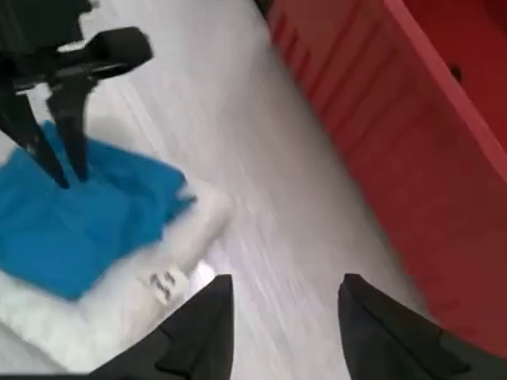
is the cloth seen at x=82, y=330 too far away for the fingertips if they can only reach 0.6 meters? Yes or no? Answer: No.
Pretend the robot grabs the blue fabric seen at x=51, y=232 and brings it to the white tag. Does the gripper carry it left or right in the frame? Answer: Right.
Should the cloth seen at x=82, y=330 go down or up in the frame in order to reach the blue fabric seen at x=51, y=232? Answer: Up.
